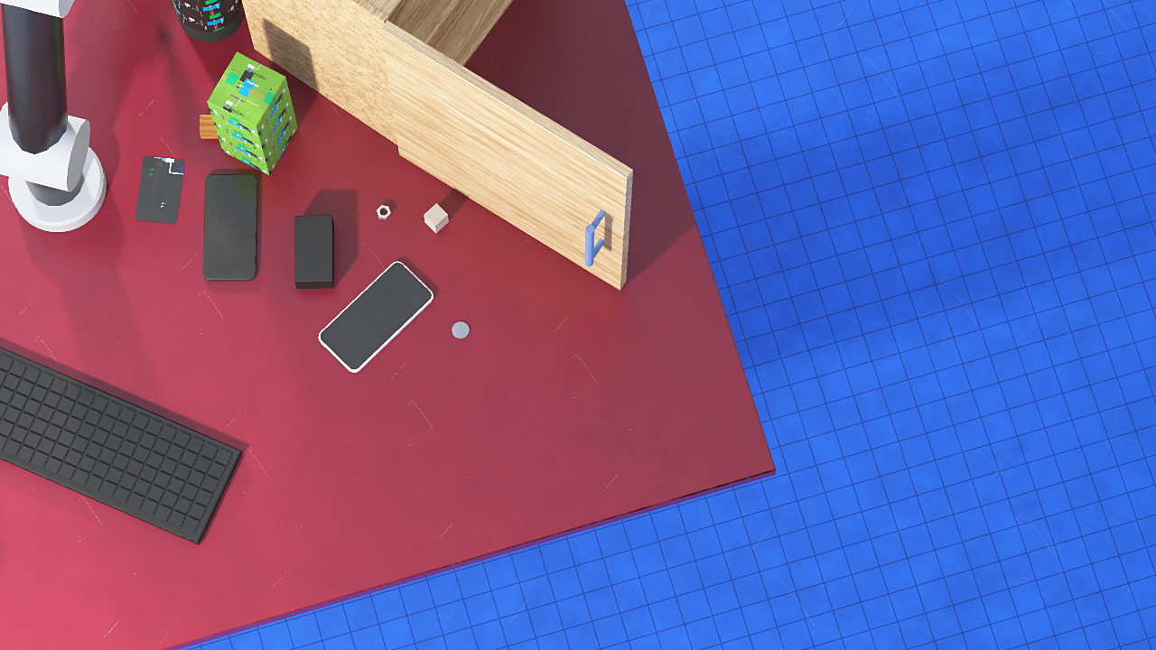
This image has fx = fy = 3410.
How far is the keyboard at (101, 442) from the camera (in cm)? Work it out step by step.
Real span ≈ 12.8 cm
Edges: (80, 493), (121, 399)
Span in pixels = √((121 - 80)² + (493 - 399)²) = 103 px
Distance = focal length · real span / span in pixels = 3410 · 12.8 / 103 = 423.8 cm
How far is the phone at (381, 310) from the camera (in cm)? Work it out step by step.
Real span ≈ 14.4 cm
Edges: (335, 355), (416, 277)
Span in pixels = √((416 - 335)² + (355 - 277)²) = 112 px
Distance = focal length · real span / span in pixels = 3410 · 14.4 / 112 = 438.4 cm
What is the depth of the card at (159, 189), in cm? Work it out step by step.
Real span ≈ 8.3 cm
Edges: (155, 221), (164, 158)
Span in pixels = √((164 - 155)² + (221 - 158)²) = 64 px
Distance = focal length · real span / span in pixels = 3410 · 8.3 / 64 = 442.2 cm
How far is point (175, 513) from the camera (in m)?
4.257
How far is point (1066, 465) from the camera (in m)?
5.126
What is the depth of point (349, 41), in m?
4.109
